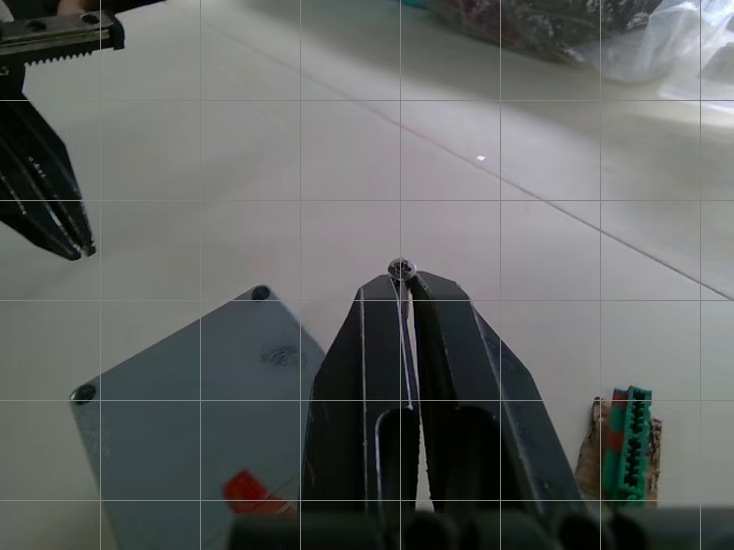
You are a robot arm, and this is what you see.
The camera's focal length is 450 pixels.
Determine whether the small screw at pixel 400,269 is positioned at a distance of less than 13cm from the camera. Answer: yep
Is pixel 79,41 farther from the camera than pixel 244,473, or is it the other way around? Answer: pixel 79,41
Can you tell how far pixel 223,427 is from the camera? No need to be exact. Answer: 13cm
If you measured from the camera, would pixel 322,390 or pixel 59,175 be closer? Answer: pixel 322,390
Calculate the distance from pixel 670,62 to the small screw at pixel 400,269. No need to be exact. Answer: 40cm
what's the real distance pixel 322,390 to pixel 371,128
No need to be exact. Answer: 33cm
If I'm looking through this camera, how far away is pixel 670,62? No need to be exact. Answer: 36cm
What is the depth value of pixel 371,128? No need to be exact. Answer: 37cm
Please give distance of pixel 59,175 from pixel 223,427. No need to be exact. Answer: 13cm
